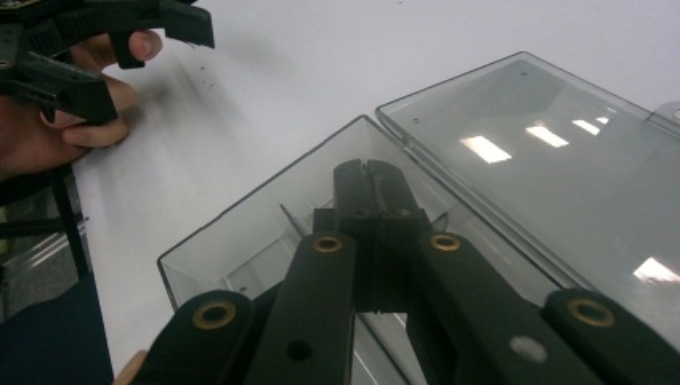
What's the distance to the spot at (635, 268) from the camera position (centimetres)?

I'd say 15.1 centimetres.

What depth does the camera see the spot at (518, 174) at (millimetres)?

The depth is 187 millimetres.

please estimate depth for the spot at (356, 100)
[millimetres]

About 245 millimetres.

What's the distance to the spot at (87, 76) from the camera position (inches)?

Its depth is about 6.5 inches.

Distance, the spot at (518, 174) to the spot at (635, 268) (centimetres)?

~6.5 centimetres

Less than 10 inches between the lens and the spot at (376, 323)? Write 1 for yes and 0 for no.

1

